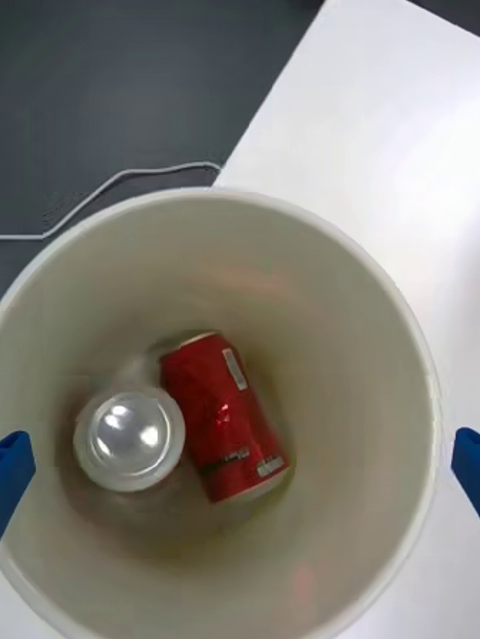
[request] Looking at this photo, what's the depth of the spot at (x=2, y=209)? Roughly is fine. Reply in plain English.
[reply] The distance between the lens and the spot at (x=2, y=209) is 1317 mm.
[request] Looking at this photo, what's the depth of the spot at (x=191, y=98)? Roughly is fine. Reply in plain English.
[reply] The picture puts the spot at (x=191, y=98) at a depth of 1494 mm.
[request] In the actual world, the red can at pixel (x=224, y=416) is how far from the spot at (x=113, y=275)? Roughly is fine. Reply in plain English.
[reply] The straight-line distance between the red can at pixel (x=224, y=416) and the spot at (x=113, y=275) is 126 mm.
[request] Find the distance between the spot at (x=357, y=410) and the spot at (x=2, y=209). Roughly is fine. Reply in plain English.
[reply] Measured in 3D, the distance from the spot at (x=357, y=410) to the spot at (x=2, y=209) is 1217 mm.
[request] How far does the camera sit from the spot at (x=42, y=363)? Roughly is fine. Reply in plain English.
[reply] The distance between the lens and the spot at (x=42, y=363) is 300 mm.
